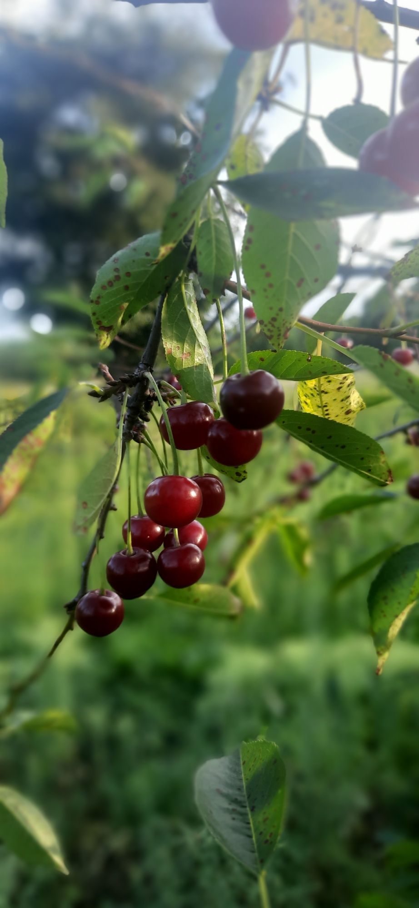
- I want to know how far the cherry stem @ (238, 284) is from the camera.
- 9.2 inches
- I want to know how far the cherry @ (251, 399) is from the camera.
- 8.8 inches
- I want to know how far the green leaf @ (286, 249) is from the camera.
- 8.7 inches
- I want to know how far the yellowing leaf @ (331, 397) is from the camera.
- 11.2 inches
- I want to know how far the cluster of cherries @ (184, 498) is from the camera.
- 10.0 inches
- I want to know how far the sunlit leaf @ (243, 801) is from the camera.
- 11.1 inches
